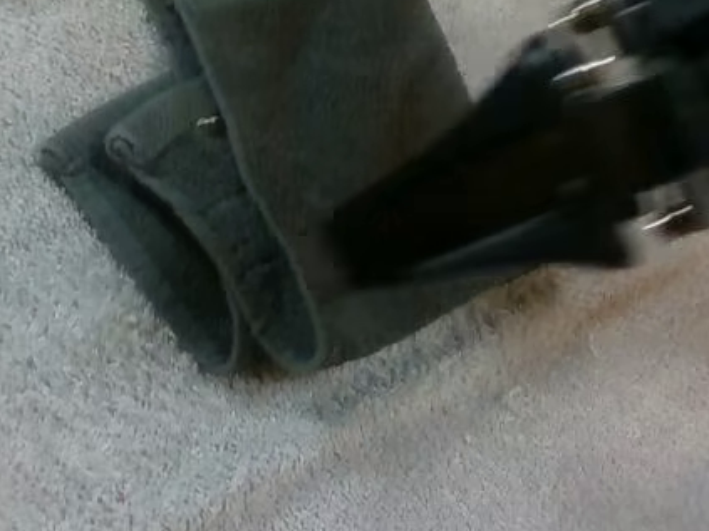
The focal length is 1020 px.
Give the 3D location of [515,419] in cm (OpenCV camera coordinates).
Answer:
(6.1, 5.8, 38.6)

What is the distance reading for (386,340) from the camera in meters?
0.342

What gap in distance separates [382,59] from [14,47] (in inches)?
5.18

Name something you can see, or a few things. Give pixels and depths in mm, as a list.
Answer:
- folded towel [272,133]: 349 mm

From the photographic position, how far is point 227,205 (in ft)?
1.105

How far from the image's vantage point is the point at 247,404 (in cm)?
32.1

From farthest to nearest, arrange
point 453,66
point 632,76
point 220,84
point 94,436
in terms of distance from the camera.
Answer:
point 453,66 > point 220,84 > point 94,436 > point 632,76

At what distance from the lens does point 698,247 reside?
49.6 cm

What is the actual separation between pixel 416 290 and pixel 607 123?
0.120m

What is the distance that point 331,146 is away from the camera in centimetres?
36.0

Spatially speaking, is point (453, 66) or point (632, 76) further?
point (453, 66)

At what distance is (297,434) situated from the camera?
328 millimetres

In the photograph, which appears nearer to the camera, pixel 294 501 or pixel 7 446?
pixel 7 446

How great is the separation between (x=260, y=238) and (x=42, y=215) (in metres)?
0.071

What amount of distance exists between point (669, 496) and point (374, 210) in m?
0.207

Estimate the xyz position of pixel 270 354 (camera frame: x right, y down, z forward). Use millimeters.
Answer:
(-27, 29, 327)

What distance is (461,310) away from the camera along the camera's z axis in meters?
0.393

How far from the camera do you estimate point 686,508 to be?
422mm
